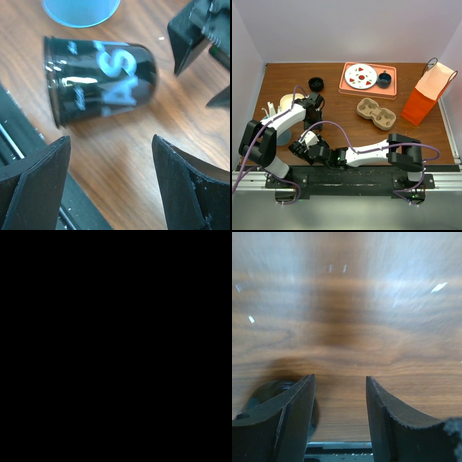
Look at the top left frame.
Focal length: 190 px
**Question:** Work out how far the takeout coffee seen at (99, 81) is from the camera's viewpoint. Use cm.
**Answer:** 15.1 centimetres

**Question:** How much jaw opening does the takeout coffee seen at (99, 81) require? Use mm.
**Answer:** 66 millimetres

